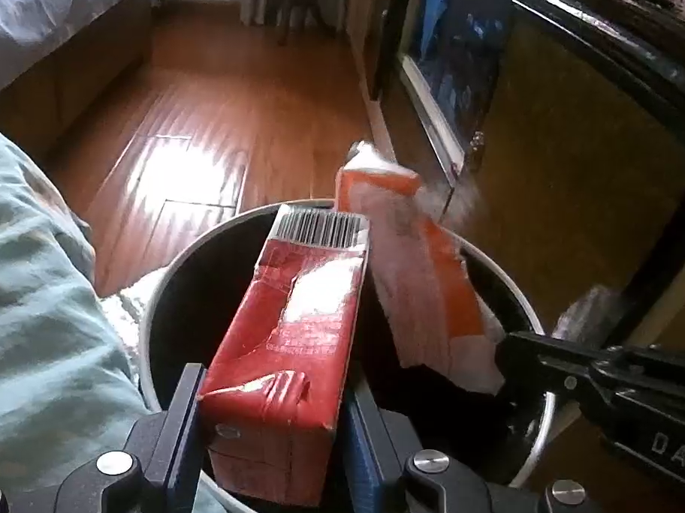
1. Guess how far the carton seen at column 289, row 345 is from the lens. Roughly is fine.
Approximately 0.11 m.
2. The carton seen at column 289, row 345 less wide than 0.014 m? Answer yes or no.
No.
